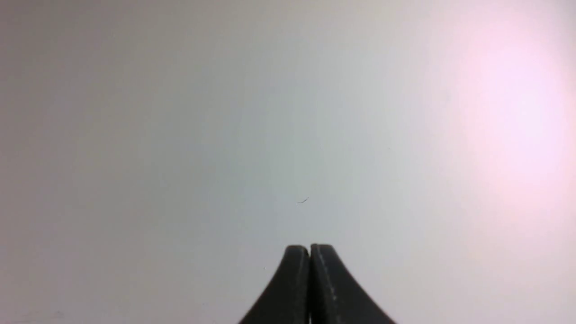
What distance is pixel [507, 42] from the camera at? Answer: 422 mm
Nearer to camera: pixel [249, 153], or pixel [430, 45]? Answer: pixel [249, 153]
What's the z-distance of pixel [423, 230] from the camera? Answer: 375 mm
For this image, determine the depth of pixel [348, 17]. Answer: 387 mm
